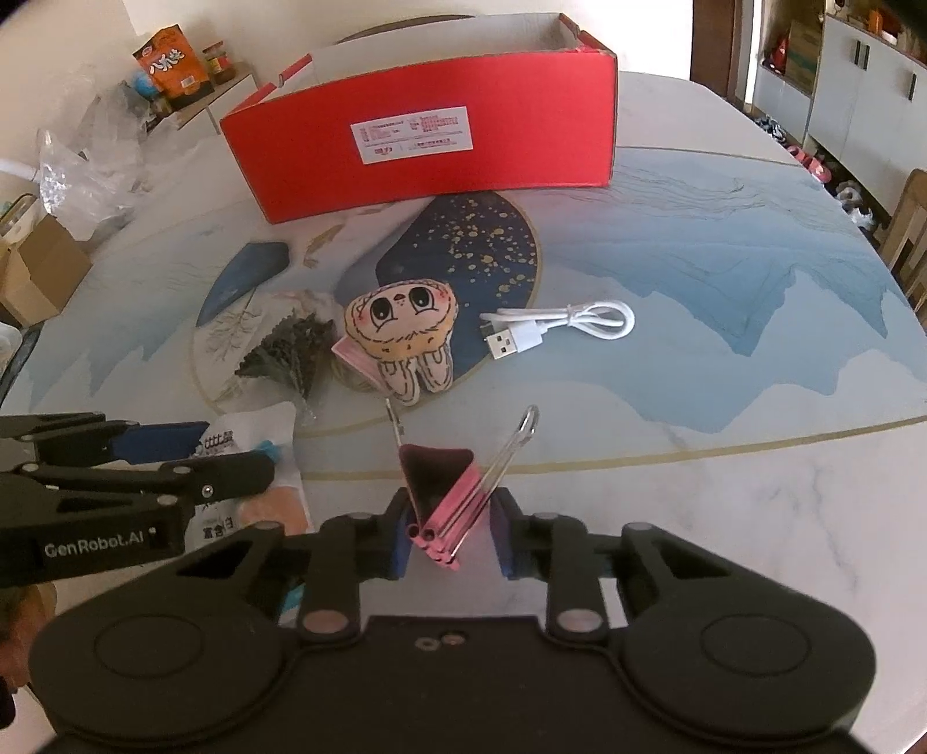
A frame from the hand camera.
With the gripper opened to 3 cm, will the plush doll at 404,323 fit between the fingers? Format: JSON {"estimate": false}
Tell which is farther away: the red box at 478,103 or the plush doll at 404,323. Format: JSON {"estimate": "red box"}
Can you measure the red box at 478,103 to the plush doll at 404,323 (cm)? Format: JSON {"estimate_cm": 16.5}
